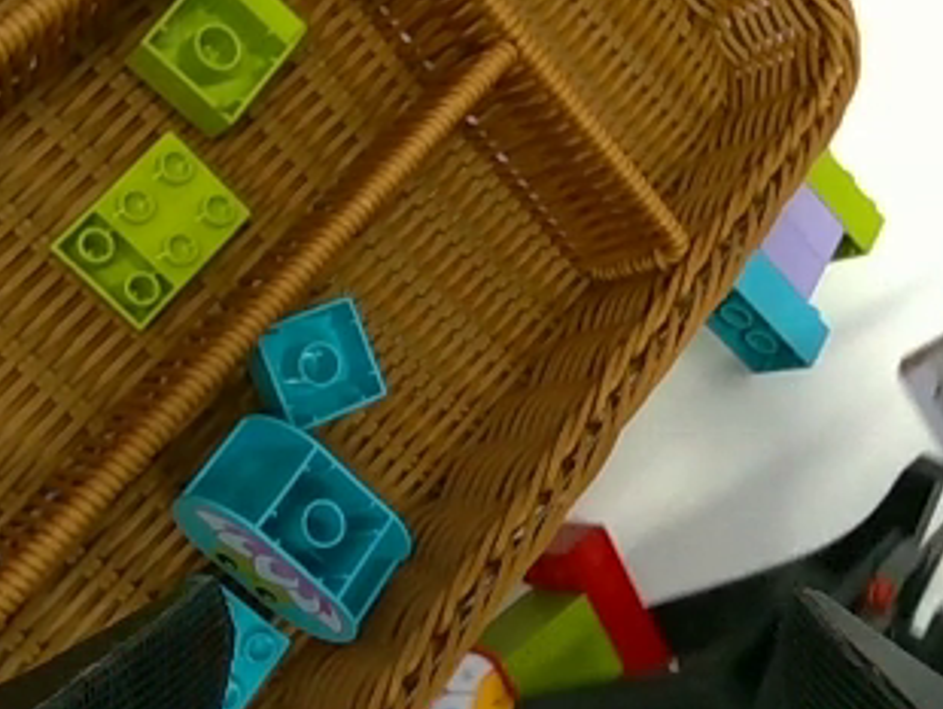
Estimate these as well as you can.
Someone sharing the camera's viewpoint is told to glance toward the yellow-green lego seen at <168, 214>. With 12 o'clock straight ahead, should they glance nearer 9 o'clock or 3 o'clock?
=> 9 o'clock
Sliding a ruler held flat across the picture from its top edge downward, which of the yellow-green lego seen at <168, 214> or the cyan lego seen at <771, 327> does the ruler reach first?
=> the yellow-green lego
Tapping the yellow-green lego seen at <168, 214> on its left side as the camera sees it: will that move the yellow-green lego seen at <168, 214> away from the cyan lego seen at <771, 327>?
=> no
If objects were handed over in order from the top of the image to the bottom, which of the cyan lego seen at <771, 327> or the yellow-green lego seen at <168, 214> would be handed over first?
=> the yellow-green lego
